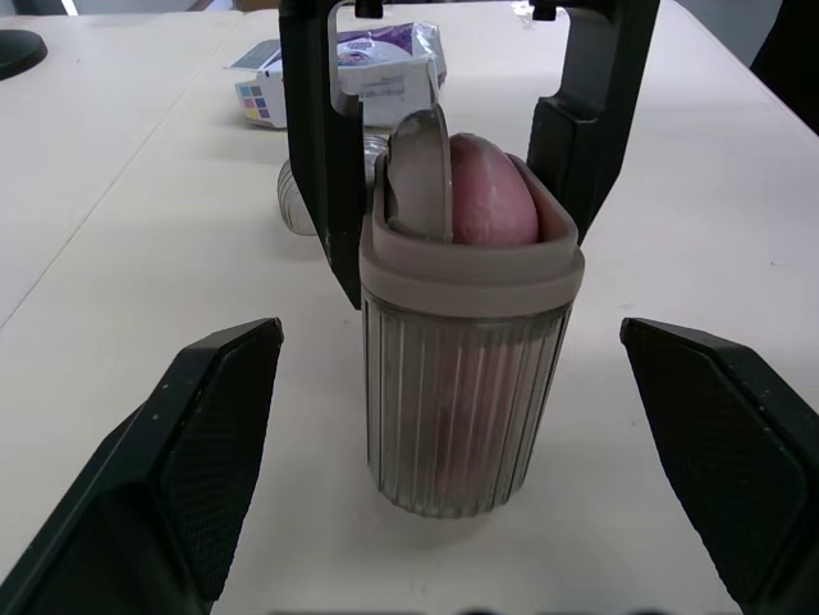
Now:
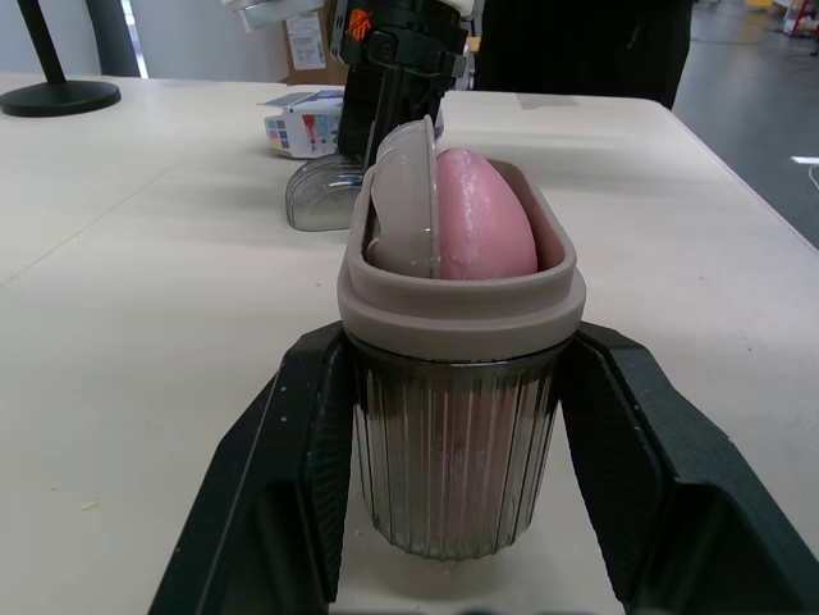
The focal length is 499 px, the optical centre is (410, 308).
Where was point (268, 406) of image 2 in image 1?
on the gripper
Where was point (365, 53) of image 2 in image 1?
moved
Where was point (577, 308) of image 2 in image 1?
on the gripper
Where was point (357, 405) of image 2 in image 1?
on the gripper
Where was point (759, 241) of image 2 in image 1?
out of view
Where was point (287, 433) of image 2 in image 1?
on the gripper
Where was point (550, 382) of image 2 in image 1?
on the gripper
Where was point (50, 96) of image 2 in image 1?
out of view
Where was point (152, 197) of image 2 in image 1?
[121, 204]
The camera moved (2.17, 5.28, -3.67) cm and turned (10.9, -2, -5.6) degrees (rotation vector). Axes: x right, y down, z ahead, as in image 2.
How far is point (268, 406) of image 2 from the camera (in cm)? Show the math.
Match in image 1: it moves with the camera, so can't triangulate
Depth ≈ 6.7 cm
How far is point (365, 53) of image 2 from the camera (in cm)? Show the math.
Match in image 1: it moved, so can't triangulate
Depth ≈ 23.3 cm
